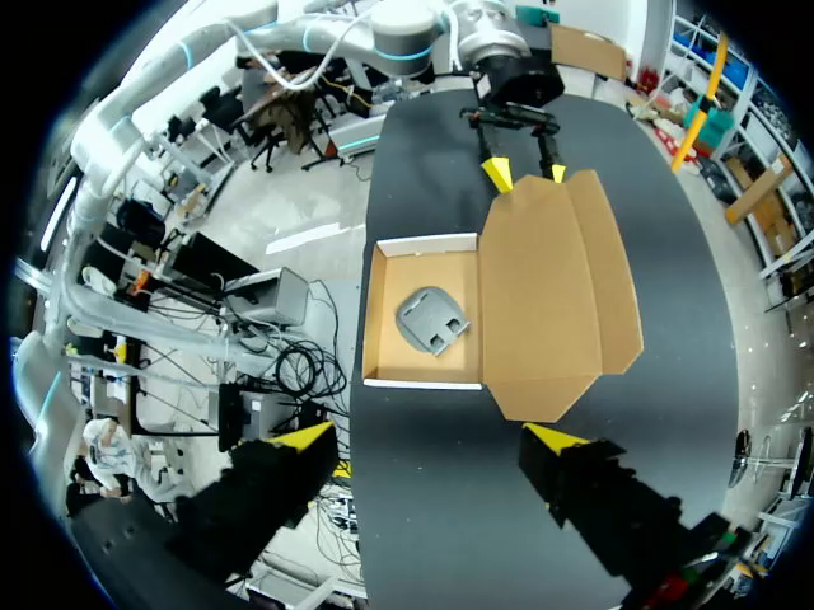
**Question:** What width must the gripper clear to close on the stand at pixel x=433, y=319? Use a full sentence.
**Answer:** A grasp on the stand at pixel x=433, y=319 requires a jaw opening of about 3.3 inches.

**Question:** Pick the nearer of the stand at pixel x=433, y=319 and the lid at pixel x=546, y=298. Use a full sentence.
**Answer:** The stand at pixel x=433, y=319 and the lid at pixel x=546, y=298 differ in depth, and the closer of them is the lid.

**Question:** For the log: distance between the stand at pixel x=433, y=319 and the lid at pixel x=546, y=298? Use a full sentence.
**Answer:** A straight line from the stand at pixel x=433, y=319 to the lid at pixel x=546, y=298 would be 6.0 inches long.

